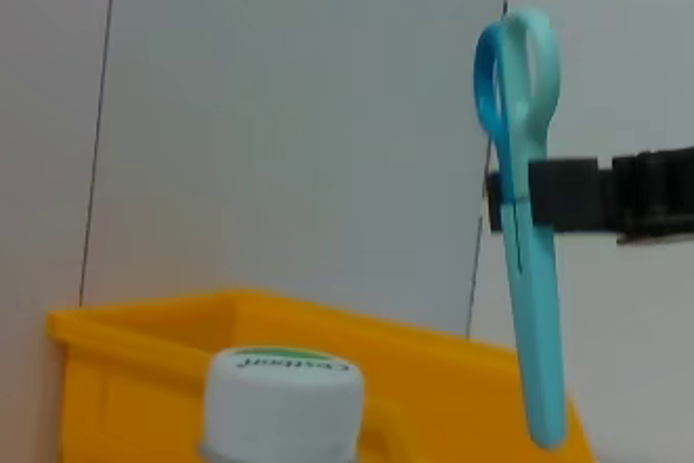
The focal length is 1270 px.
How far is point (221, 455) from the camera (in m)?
0.243
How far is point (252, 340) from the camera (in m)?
0.656
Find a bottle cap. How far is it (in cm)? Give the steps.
Position in the image: (279, 403)
Endpoints: (206, 399), (360, 416)
Span in pixels = √((360 - 206)² + (416 - 399)²) = 155 px
Real span ≈ 3.0 cm
Distance from the camera = focal length · real span / span in pixels = 1270 · 3.0 / 155 = 24.6 cm
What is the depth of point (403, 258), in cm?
82.7
